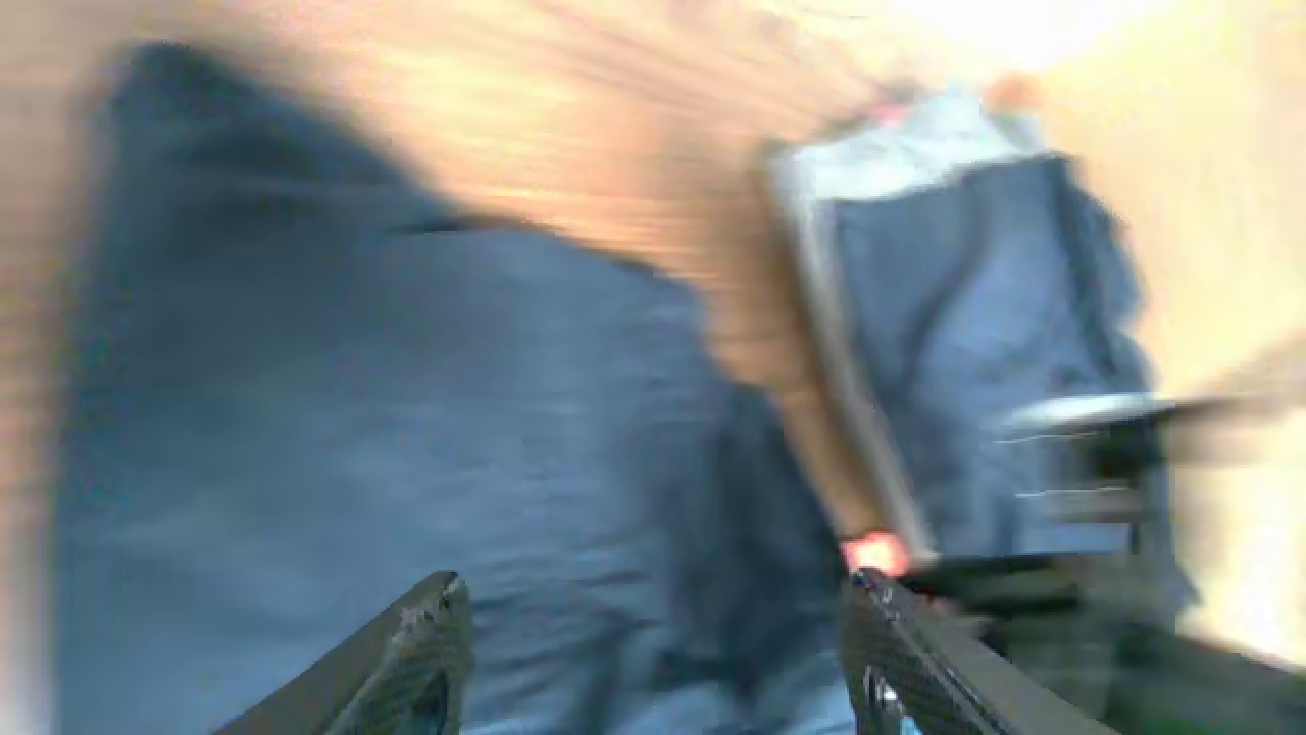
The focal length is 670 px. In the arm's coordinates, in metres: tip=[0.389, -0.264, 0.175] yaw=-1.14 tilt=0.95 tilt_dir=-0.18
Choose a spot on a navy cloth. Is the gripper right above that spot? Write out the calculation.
Navy cloth: pixel (396, 395)
Where the gripper would land: (327, 571)
Gap right in the image: about 0.016 m
Gap up in the image: about 0.066 m
Image right, in the arm's axes = (cos(yaw), sin(yaw)) = (cos(-1.14), sin(-1.14)) = (0.418, -0.909)
Image up, in the arm's axes = (-sin(yaw), cos(yaw)) = (0.909, 0.418)
Move = gap right * image right + gap up * image up = 0.016 * (0.418, -0.909) + 0.066 * (0.909, 0.418) = (0.067, 0.013) m
Target = tip + move = (0.389, -0.264) + (0.067, 0.013) = (0.456, -0.251) m
Distance to move = sqrt(0.067^2 + 0.013^2) = 0.068 m
Lined up (within 0.02 m)? 0.068 >= 0.02, so no
